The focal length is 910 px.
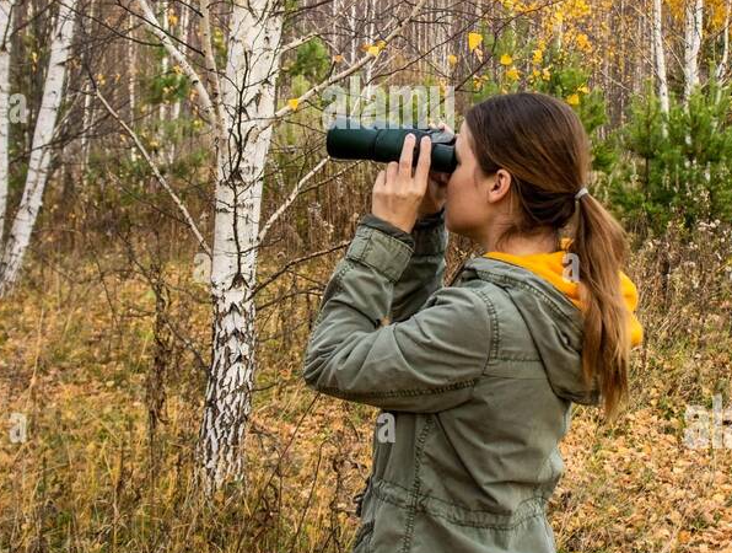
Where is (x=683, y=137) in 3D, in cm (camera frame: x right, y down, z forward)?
(295, -130, 833)

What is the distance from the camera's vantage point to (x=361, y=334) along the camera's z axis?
1502 millimetres

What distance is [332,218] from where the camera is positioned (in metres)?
8.61

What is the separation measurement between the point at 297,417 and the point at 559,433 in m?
4.01

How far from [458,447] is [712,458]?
4105mm

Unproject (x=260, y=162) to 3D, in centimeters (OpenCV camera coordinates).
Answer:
(-41, -45, 355)

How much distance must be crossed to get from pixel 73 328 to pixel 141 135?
3.13 meters

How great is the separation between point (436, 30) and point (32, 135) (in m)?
5.71

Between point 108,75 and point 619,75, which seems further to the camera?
point 619,75

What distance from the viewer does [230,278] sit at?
11.8 ft

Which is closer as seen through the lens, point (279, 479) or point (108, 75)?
point (279, 479)

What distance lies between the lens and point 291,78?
29.3 ft

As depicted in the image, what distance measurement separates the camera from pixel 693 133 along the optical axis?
826cm

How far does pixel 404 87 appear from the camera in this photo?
16.6 feet

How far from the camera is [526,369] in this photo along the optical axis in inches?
57.2

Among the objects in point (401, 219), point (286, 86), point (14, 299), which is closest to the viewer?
point (401, 219)

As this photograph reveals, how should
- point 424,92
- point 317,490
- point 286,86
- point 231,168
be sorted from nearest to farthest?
point 231,168 < point 317,490 < point 424,92 < point 286,86

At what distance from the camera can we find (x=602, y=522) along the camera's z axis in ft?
14.4

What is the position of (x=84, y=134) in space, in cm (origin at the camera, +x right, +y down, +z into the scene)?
(-276, -140, 893)

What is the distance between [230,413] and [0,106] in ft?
18.9

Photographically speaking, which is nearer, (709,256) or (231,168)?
(231,168)

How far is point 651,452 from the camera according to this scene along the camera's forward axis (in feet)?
17.1

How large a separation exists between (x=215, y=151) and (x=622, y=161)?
725cm
